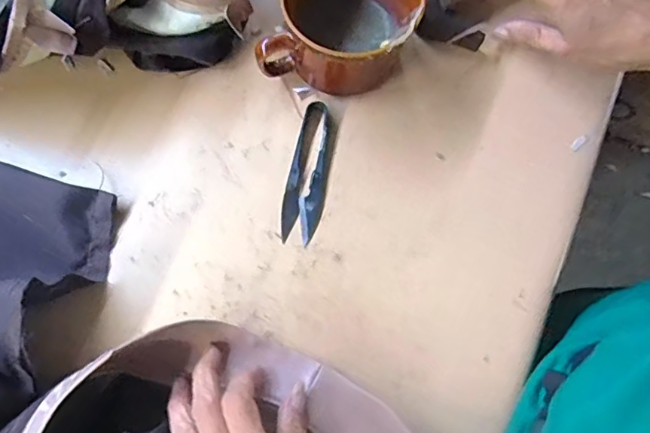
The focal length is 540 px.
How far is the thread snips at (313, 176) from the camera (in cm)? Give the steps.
Opposite edges: (314, 101), (285, 243)
True span ≈ 9.9 cm
Apparent span = √((314 - 285)² + (243 - 101)²) = 145 px
Depth = focal length · true span / apparent span = 540 · 9.9 / 145 = 36.9 cm
